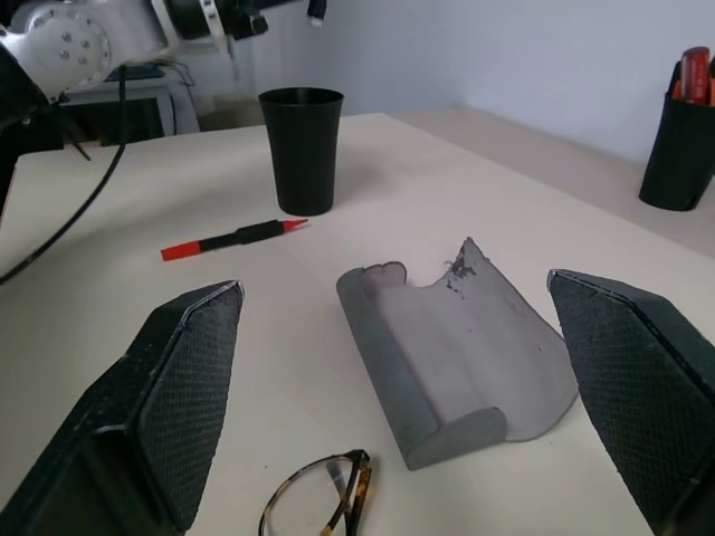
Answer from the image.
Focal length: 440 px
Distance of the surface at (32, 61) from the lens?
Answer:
Roughly 299mm.
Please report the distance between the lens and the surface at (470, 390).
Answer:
Roughly 270mm.
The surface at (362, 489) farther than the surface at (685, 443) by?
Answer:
Roughly 152mm.
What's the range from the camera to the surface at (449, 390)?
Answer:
Roughly 270mm.
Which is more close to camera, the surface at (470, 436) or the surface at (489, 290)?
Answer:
The surface at (470, 436).
